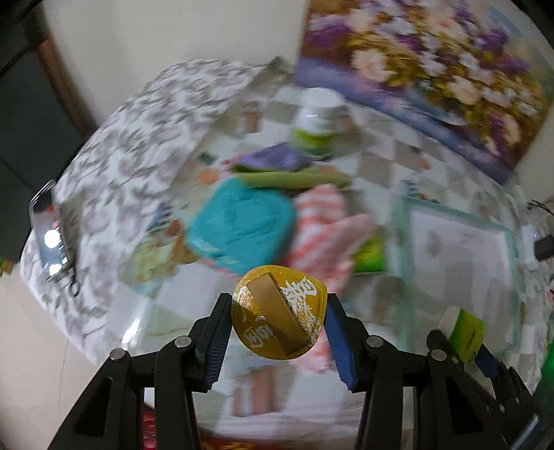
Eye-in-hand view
sensor-to-point (331, 268) distance: 21 cm.
point (231, 107) to point (153, 177) depth separation: 5 cm.
range to point (404, 363): 6 cm.
greater camera distance (point (359, 97), point (254, 247)): Point (359, 97).
depth to point (264, 106): 39 cm.
